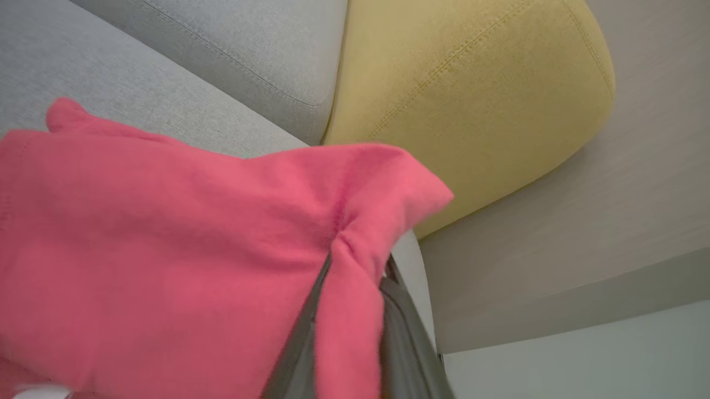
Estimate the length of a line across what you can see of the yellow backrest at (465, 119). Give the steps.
Physical size ~ 43.3 cm
Opposite edges: (330, 119), (606, 119)
Size in pixels = 606 - 330 = 276 px
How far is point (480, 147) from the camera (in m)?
0.406
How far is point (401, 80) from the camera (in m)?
0.383
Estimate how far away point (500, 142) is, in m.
0.398
